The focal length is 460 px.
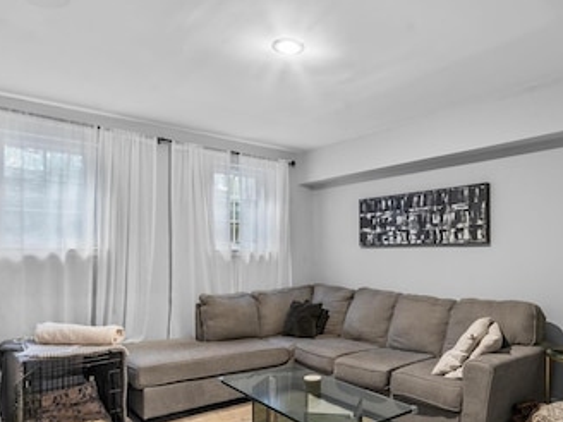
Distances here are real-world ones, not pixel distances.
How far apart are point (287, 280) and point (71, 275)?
7.07 feet

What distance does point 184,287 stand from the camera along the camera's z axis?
451cm

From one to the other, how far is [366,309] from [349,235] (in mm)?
1059

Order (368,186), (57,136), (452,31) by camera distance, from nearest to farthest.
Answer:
(452,31) < (57,136) < (368,186)

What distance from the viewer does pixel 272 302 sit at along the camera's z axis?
15.3 ft

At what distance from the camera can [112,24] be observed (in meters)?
2.67

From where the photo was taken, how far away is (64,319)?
391cm

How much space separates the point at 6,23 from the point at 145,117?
5.39ft

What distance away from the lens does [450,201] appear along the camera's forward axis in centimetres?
394

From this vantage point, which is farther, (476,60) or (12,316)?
(12,316)

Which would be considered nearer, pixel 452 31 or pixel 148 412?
pixel 452 31

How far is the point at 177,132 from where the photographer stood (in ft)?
15.3

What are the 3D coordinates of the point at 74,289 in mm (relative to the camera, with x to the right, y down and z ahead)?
(-1664, 670, 4012)

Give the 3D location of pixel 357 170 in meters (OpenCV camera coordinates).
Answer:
(0.80, -0.39, 4.66)

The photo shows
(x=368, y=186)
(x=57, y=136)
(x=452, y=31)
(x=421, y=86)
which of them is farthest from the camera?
(x=368, y=186)

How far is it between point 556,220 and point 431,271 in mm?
1231

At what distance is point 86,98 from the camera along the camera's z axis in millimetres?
3901

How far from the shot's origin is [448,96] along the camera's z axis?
349 centimetres

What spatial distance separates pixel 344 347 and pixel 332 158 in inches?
82.0

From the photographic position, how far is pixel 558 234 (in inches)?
124

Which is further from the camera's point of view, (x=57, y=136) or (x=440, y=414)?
(x=57, y=136)

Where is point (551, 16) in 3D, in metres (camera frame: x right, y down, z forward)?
(1.37, -0.97, 2.27)

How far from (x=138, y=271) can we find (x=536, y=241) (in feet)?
11.0
